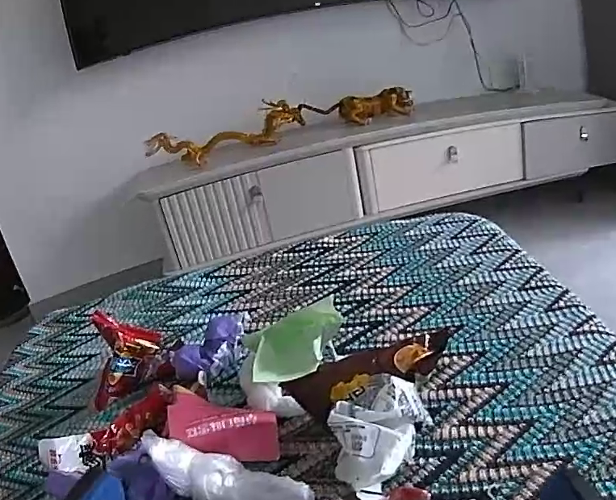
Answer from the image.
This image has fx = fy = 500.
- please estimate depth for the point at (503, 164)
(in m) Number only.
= 1.58
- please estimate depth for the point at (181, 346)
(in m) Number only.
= 0.40
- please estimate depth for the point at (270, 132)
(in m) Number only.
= 1.54
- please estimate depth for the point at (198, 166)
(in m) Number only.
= 1.44
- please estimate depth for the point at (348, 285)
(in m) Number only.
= 0.49
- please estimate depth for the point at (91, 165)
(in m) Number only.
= 1.54
